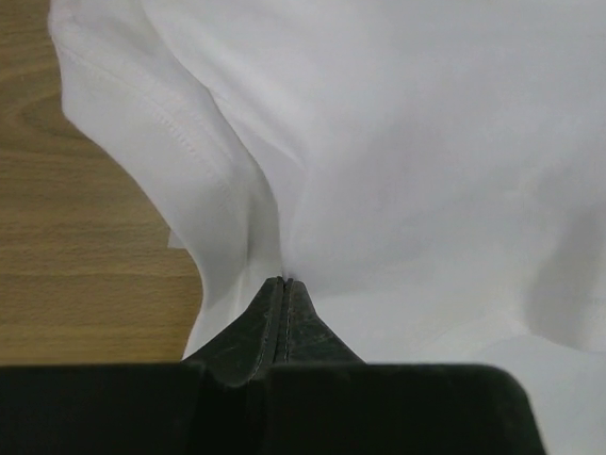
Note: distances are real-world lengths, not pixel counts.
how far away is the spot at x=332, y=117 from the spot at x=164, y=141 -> roughly 6.2 cm
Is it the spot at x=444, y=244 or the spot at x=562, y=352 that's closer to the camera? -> the spot at x=444, y=244
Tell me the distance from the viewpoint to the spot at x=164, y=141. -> roughly 15.2 cm
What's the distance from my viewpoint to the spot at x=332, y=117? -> roughly 15.0 cm
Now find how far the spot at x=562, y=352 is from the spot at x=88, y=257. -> roughly 22.1 cm
